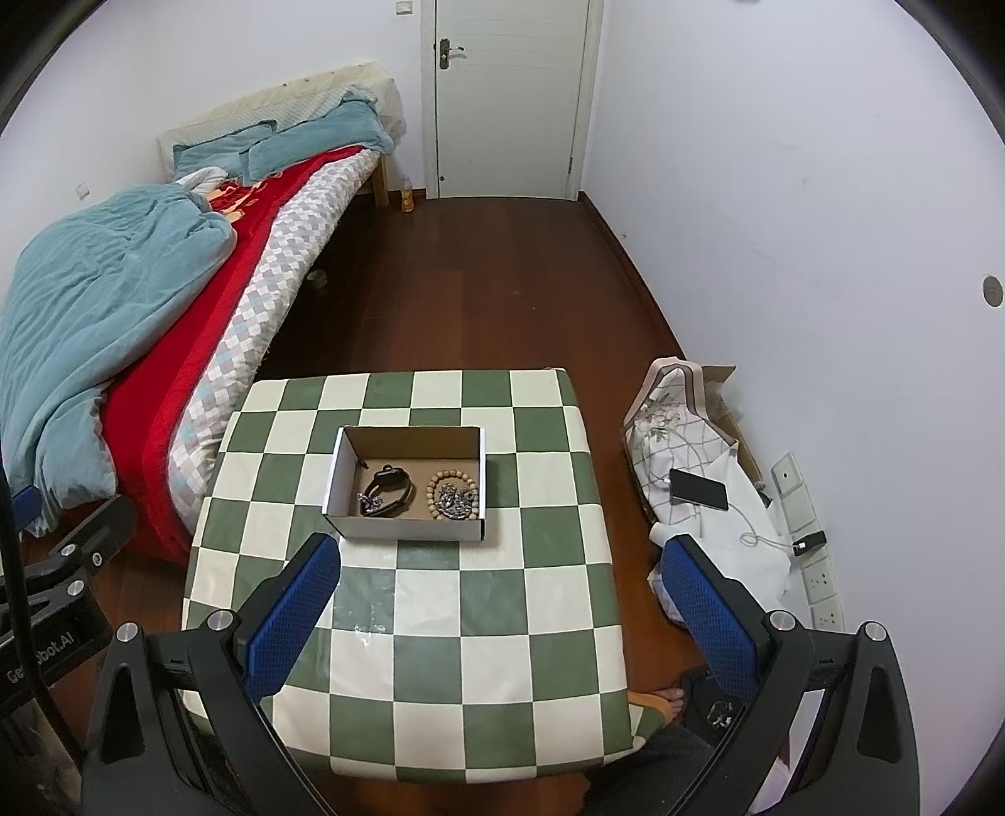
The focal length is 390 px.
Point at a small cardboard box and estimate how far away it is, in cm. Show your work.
Position in the image: (431, 449)
Endpoints: (403, 538), (405, 426)
Apparent size = sqrt((405 - 403)**2 + (538 - 426)**2) = 112 px
True size ~ 13.9 cm
Depth = focal length * true size / apparent size = 390 * 13.9 / 112 = 48.4 cm
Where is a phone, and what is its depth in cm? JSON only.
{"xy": [685, 486], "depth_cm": 77.7}
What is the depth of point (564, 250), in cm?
174.2
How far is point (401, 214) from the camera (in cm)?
194.2
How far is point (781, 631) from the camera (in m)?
0.060
